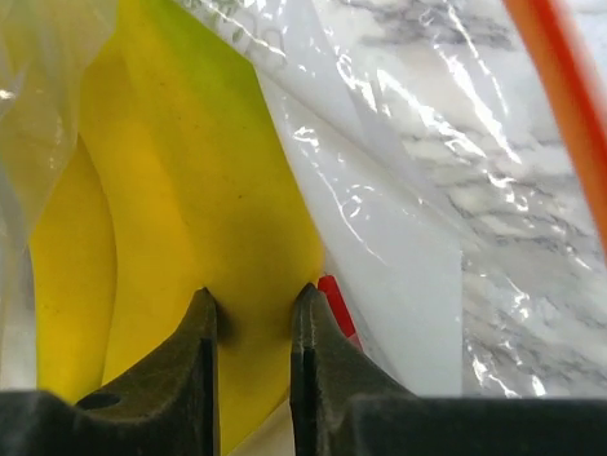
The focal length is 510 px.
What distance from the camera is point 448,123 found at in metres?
0.233

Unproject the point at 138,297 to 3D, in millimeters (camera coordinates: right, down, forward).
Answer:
(-53, 23, 162)

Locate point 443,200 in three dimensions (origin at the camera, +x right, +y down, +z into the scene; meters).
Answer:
(0.061, -0.012, 0.225)

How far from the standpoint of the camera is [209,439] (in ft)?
0.345

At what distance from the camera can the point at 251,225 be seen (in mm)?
139

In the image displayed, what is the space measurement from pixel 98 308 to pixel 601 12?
23.9cm

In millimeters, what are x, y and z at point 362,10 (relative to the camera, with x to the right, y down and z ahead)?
(30, -111, 263)

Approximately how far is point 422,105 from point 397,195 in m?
0.045

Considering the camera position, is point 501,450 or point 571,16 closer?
point 501,450

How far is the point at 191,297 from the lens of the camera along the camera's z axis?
0.148 m

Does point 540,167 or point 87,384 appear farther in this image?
point 540,167

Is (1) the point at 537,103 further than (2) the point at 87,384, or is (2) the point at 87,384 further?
(1) the point at 537,103

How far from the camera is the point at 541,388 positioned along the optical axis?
0.639ft

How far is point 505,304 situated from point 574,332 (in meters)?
0.026

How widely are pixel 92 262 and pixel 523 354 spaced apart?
167 millimetres

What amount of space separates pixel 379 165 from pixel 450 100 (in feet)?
0.143

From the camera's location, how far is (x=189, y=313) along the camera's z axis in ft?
0.399

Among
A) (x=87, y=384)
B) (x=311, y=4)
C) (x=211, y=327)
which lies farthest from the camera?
(x=311, y=4)

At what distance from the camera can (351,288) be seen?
22.4cm

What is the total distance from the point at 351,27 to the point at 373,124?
0.057m

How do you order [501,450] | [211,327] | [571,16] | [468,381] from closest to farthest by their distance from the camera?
1. [501,450]
2. [211,327]
3. [468,381]
4. [571,16]

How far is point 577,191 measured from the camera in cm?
20.8

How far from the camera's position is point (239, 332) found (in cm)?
14.4
